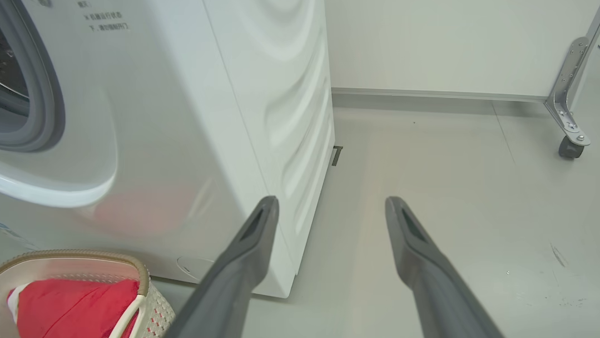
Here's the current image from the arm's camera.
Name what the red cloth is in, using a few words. A beige laundry basket
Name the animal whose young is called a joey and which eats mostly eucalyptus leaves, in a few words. The koala
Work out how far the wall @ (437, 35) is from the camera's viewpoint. 28.4 inches
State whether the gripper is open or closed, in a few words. Open
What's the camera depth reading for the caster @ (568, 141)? 24.7 inches
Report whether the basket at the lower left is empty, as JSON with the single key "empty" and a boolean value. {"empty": false}
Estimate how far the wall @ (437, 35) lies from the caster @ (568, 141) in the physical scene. 16.6 inches
